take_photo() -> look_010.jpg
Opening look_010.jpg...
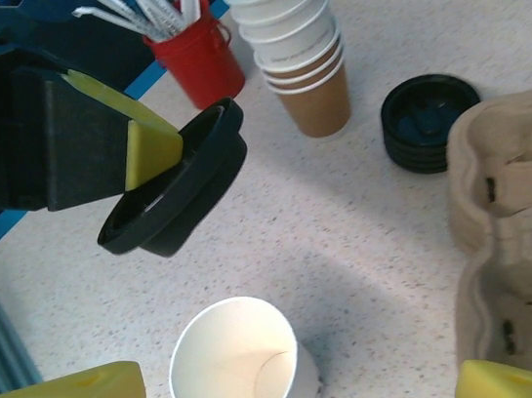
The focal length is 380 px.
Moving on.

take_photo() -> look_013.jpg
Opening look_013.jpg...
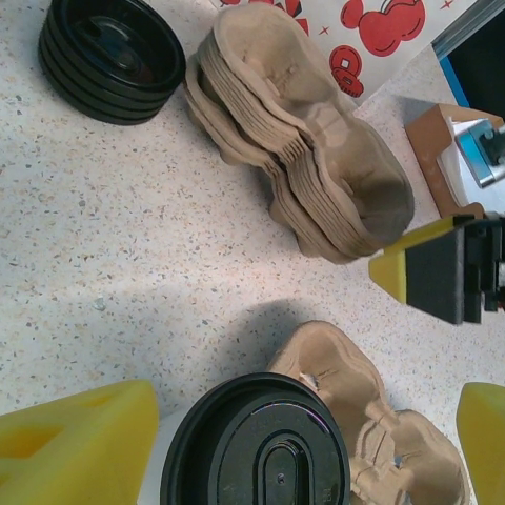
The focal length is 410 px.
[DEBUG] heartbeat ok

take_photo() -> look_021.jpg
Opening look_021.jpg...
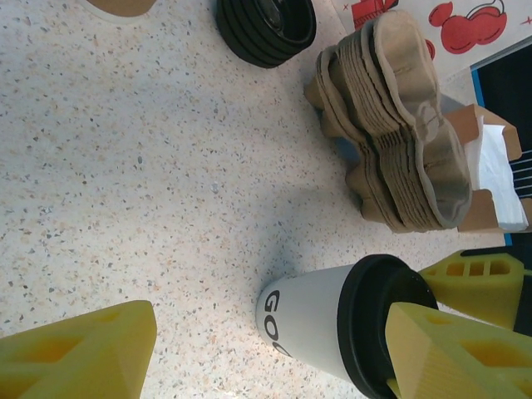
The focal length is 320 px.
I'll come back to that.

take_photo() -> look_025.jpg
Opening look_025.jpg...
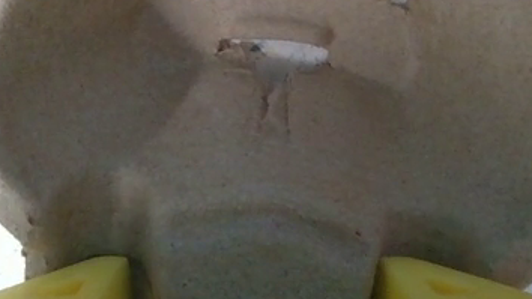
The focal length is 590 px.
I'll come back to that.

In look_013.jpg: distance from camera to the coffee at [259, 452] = 17 centimetres
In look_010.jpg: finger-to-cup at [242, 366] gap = 24 centimetres
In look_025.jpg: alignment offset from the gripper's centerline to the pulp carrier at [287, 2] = right: 1 centimetre, up: 3 centimetres
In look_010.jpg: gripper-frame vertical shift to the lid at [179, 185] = up: 3 centimetres
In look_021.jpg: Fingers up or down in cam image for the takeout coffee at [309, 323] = down
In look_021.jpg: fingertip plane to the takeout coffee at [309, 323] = 8 centimetres
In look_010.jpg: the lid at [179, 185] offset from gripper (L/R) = left: 4 centimetres
